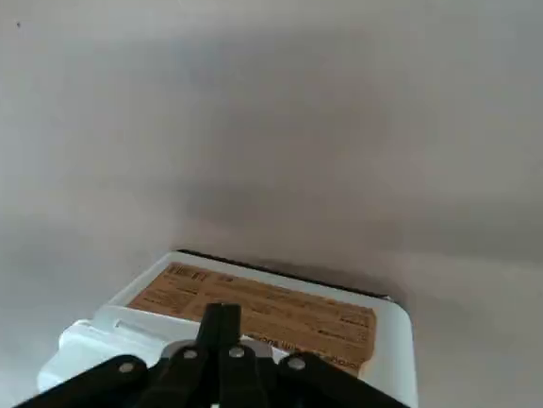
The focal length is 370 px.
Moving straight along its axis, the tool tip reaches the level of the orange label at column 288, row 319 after 2.8 in.
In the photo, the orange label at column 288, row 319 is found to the right of the gripper.
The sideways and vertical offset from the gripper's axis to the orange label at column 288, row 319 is 1.4 in to the right and 1.4 in down.
